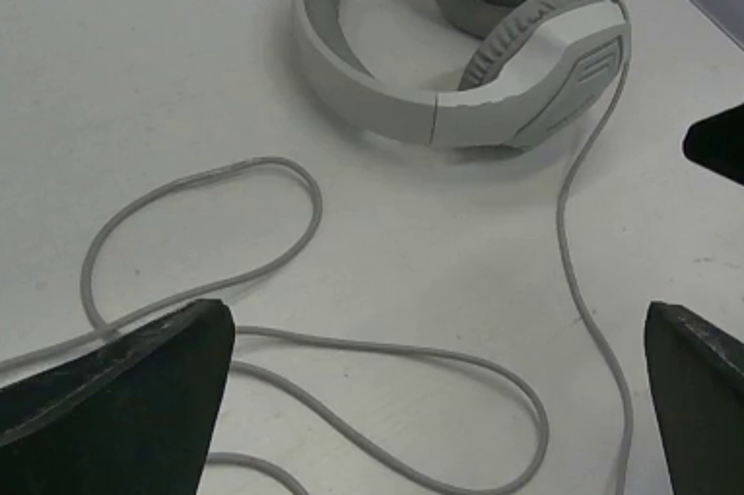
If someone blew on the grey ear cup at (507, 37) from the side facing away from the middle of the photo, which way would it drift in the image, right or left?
left
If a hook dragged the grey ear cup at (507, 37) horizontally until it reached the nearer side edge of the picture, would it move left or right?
right
